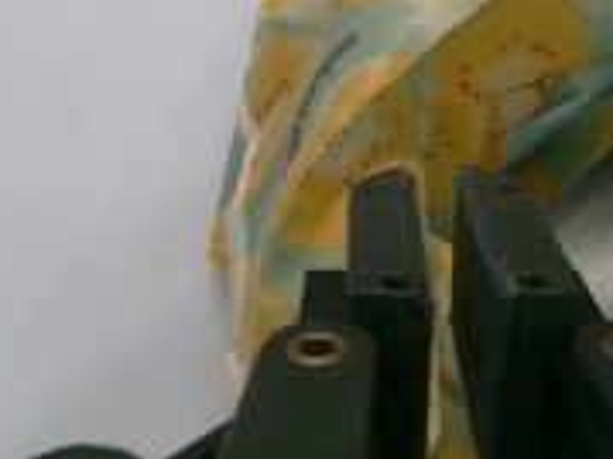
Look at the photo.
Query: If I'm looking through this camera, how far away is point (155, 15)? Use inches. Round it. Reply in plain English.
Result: In camera coordinates, point (155, 15) has a depth of 11 inches.
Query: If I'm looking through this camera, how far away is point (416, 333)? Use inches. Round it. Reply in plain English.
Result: In camera coordinates, point (416, 333) has a depth of 3 inches.
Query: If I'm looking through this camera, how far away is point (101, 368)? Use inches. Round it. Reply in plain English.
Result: In camera coordinates, point (101, 368) has a depth of 8 inches.
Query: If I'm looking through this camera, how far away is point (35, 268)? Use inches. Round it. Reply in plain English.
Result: In camera coordinates, point (35, 268) has a depth of 9 inches.
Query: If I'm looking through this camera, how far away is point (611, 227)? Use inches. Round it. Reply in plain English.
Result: In camera coordinates, point (611, 227) has a depth of 5 inches.
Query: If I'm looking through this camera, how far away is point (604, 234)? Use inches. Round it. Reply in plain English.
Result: In camera coordinates, point (604, 234) has a depth of 5 inches.
